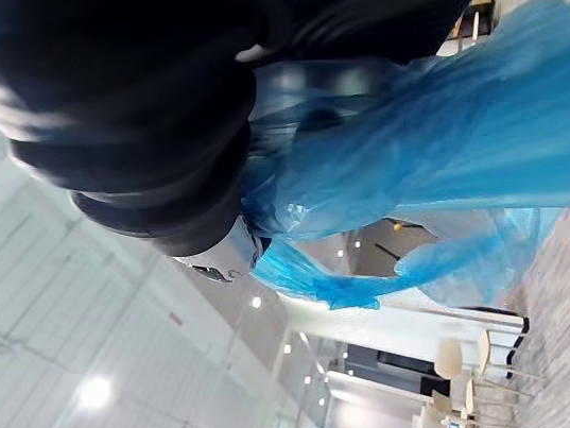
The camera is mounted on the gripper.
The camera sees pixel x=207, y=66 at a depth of 5.9 cm.
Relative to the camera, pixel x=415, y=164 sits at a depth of 9.2 cm.
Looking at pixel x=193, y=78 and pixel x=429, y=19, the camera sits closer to pixel x=193, y=78.
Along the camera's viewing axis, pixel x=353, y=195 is 9.8 cm out.
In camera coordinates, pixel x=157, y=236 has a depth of 8.4 cm.
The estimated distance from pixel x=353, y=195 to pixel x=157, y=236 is 5.8 cm.
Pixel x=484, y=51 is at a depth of 9.0 cm.
